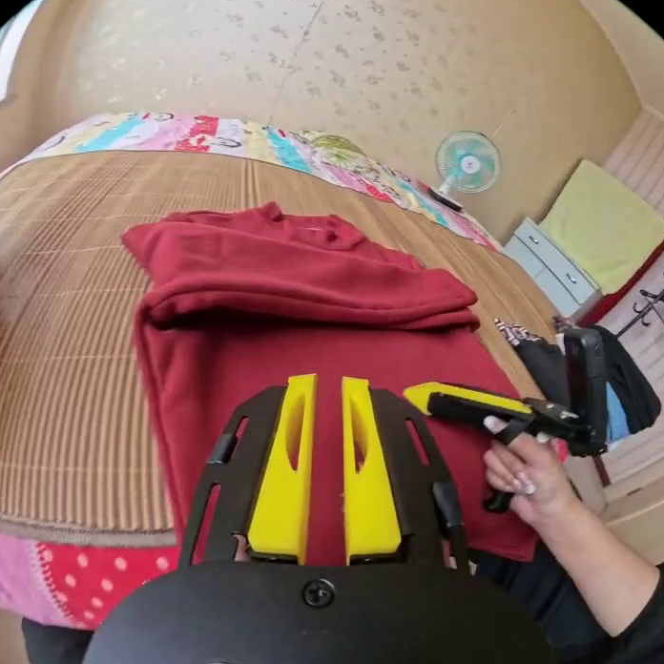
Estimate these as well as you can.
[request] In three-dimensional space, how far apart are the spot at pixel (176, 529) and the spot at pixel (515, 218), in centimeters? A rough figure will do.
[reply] Somewhere around 308 cm.
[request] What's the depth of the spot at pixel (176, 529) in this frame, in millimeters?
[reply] Approximately 121 mm.
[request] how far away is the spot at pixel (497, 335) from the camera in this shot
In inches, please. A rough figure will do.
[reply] 20 in or so.
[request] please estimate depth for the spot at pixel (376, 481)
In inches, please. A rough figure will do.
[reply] Looks like 3 in.
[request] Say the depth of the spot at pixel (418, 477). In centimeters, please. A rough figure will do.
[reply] 7 cm, roughly.
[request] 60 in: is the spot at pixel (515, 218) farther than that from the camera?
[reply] yes
